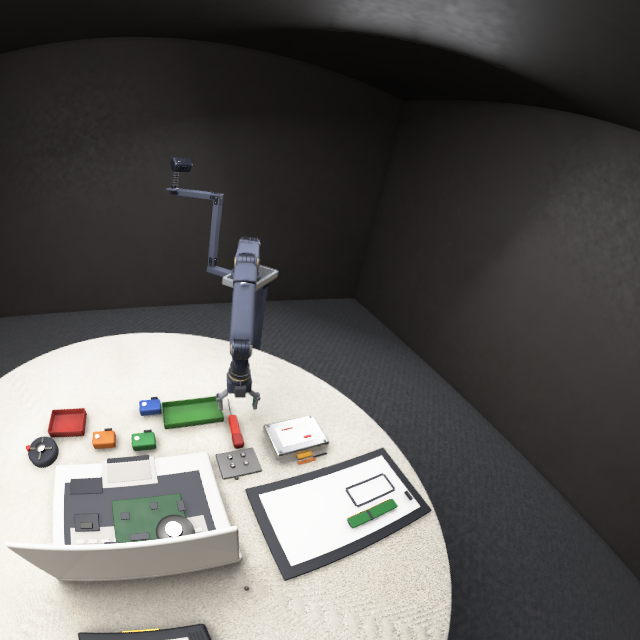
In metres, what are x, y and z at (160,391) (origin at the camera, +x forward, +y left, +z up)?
(0.954, 0.567, -0.254)

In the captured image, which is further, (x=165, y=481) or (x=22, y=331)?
(x=22, y=331)

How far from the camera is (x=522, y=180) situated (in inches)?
70.32

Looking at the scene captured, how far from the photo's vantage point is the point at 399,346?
120.06 inches

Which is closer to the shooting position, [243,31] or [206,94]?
[243,31]

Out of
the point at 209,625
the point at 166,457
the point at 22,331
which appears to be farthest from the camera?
the point at 22,331

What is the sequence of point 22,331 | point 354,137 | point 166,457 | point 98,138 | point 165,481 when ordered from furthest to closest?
1. point 354,137
2. point 22,331
3. point 98,138
4. point 166,457
5. point 165,481

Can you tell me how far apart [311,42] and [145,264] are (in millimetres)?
2404

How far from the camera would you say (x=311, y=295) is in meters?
3.57

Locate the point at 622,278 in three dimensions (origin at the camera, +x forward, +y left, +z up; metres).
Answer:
(1.221, -1.917, 0.263)

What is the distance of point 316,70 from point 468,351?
9.708 feet

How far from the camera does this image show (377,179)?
3.13 meters

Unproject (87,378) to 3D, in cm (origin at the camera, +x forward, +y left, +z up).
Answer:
(88.8, 87.1, -21.9)

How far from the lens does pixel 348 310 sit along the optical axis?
354.6cm

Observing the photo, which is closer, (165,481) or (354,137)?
(165,481)

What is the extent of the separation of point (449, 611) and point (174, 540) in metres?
0.69

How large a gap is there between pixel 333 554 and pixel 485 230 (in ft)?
8.02

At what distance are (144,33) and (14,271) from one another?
94.07 inches

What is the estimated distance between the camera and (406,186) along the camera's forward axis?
9.509 ft

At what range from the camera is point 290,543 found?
60.2 cm

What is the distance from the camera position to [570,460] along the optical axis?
59.76 inches

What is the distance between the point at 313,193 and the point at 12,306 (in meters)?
3.36

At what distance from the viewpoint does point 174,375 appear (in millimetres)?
1042
